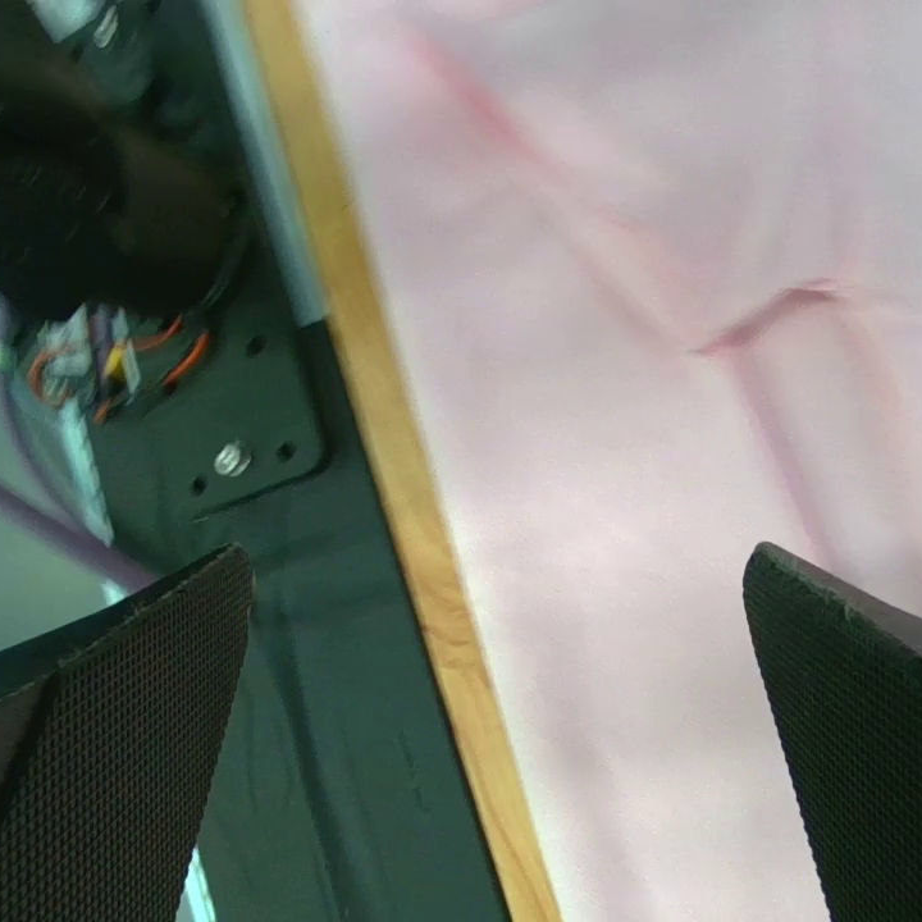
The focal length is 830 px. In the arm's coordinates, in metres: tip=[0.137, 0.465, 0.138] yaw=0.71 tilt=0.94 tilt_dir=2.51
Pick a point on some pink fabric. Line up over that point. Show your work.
Pink fabric: pixel (838, 299)
Spot straight below the gripper: (624, 517)
Offset right in the picture ~ 0.065 m
Offset up in the picture ~ 0.065 m
Picture right, in the arm's axes = (cos(yaw), sin(yaw)) = (cos(0.71), sin(0.71)) = (0.758, 0.652)
Picture up, in the arm's axes = (-sin(yaw), cos(yaw)) = (-0.652, 0.758)
Move = offset right * picture right + offset up * picture up = 0.065 * (0.758, 0.652) + 0.065 * (-0.652, 0.758) = (0.007, 0.092) m
Goal = tip + move = (0.137, 0.465) + (0.007, 0.092) = (0.144, 0.557) m
Length of the move = sqrt(0.007**2 + 0.092**2) = 0.092 m
Lined up before moving (within 0.02 m)? 0.092 >= 0.02, so no
